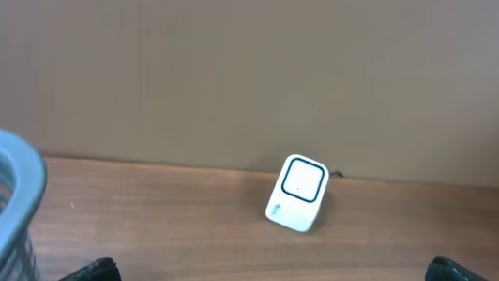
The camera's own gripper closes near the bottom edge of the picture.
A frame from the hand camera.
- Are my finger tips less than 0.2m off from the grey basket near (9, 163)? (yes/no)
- No.
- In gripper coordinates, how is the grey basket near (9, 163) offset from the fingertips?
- 0.199m to the left, then 0.025m down, then 0.130m forward.
